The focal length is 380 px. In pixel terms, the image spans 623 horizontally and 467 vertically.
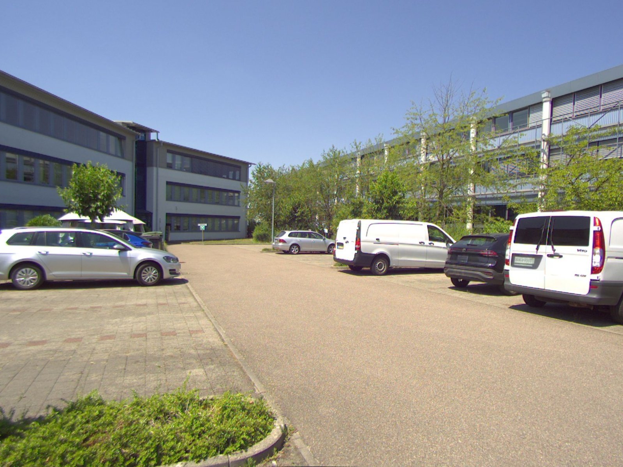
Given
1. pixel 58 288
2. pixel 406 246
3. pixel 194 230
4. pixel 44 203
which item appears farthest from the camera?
pixel 194 230

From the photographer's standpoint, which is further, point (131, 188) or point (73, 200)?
point (131, 188)

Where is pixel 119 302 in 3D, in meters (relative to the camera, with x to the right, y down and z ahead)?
(-3.74, 1.30, 7.50)

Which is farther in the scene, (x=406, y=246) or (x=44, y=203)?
(x=44, y=203)

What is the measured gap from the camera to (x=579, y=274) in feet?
20.7

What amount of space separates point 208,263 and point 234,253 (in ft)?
17.4

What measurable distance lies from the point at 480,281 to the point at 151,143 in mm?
36125

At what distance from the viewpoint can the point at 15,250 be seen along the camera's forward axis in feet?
29.6

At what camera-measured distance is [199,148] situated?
43.6 metres

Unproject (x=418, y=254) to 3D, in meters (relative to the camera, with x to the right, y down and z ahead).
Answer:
(3.87, 0.72, 13.80)

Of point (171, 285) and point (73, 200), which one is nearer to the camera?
point (171, 285)

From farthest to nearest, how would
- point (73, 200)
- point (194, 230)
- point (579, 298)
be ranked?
1. point (194, 230)
2. point (73, 200)
3. point (579, 298)

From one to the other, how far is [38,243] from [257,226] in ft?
126

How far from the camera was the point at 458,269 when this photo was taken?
9.63 m

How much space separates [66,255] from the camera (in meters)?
9.40

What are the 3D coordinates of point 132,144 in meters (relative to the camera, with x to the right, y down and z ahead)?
(-16.72, -7.94, 35.96)

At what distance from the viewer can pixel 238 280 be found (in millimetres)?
10806

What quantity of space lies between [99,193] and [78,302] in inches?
215

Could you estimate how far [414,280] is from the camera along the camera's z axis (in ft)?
36.9

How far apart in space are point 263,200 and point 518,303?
3605 cm

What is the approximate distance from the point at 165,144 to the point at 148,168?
3084 millimetres

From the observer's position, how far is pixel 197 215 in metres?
44.8

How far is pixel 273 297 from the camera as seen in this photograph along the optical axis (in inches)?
324
